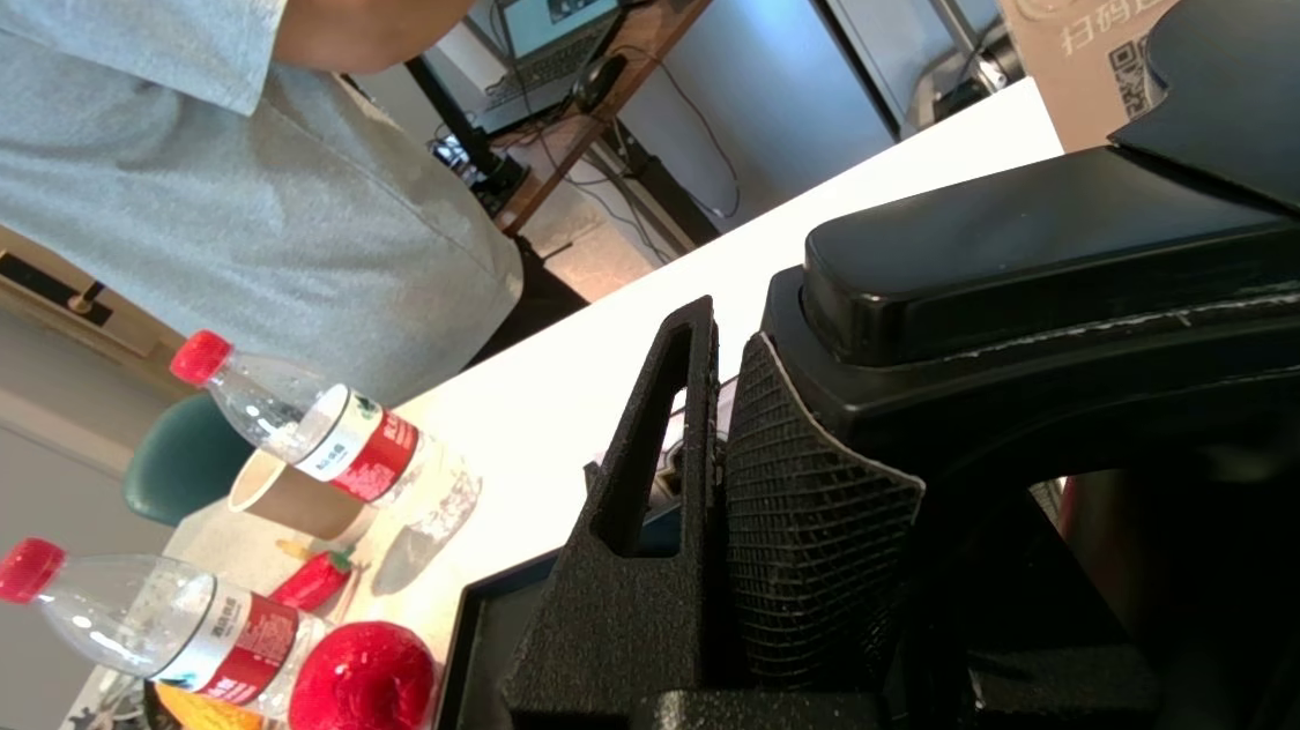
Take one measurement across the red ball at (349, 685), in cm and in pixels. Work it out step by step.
Actual size ~ 7.5 cm
Endpoints: (294, 684), (433, 688)
Apparent size = sqrt((433 - 294)**2 + (688 - 684)**2) = 139 px
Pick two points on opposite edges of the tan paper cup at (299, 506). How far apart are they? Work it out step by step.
Actual size ~ 10.9 cm
Endpoints: (238, 476), (358, 536)
Apparent size = sqrt((358 - 238)**2 + (536 - 476)**2) = 134 px
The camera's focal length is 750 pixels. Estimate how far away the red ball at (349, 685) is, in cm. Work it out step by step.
Depth = focal length * actual size / apparent size = 750 * 7.5 / 139 = 40.5 cm
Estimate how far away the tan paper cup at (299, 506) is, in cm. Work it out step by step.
Depth = focal length * actual size / apparent size = 750 * 10.9 / 134 = 61.0 cm
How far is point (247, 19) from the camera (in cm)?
60.2
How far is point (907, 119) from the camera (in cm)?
169.5
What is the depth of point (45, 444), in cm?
170.4
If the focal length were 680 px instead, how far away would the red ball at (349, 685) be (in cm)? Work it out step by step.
Depth = focal length * actual size / apparent size = 680 * 7.5 / 139 = 36.7 cm
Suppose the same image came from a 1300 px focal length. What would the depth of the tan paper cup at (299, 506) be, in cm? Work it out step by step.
Depth = focal length * actual size / apparent size = 1300 * 10.9 / 134 = 105.7 cm
